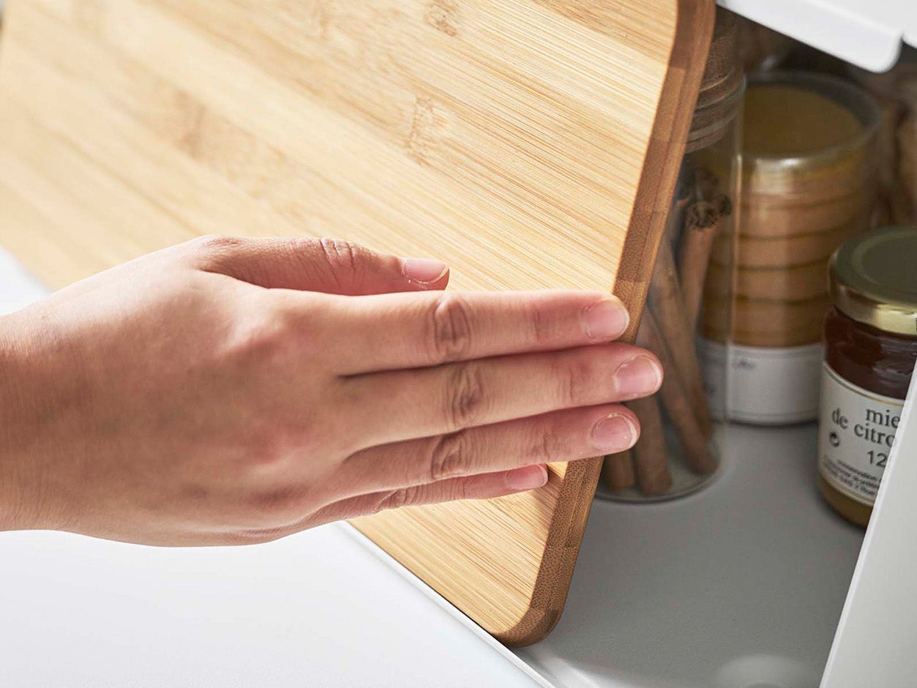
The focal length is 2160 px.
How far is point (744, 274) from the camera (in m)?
0.718
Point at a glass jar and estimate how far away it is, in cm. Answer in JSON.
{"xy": [679, 297], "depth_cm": 67.9}
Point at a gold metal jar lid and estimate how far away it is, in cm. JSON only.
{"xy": [889, 277], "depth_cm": 66.2}
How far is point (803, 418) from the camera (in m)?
0.743
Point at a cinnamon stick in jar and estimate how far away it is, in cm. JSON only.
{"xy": [678, 334], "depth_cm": 68.8}
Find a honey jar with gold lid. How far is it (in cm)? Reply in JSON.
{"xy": [872, 357], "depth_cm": 65.1}
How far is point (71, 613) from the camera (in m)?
0.661
